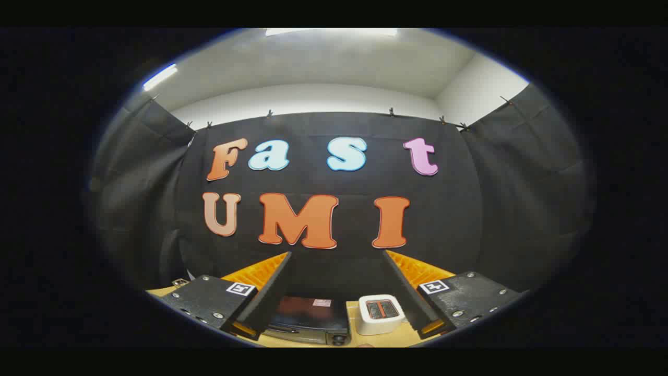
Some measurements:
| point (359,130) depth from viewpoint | 0.799 m. |
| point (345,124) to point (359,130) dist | 0.080 m. |
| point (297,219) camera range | 0.710 m. |
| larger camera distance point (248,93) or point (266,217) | Point (248,93). |
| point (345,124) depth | 0.803 m. |
